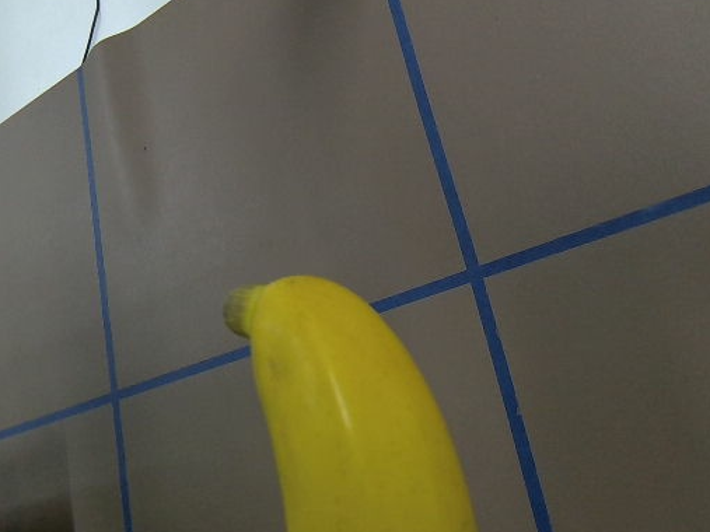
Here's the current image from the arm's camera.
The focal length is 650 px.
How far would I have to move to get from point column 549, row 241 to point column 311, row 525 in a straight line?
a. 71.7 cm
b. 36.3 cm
b

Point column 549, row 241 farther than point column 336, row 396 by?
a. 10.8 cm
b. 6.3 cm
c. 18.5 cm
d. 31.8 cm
d

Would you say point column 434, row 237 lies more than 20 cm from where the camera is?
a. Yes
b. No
a

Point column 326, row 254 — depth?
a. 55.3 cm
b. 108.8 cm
a

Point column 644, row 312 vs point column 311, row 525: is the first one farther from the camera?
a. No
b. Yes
b

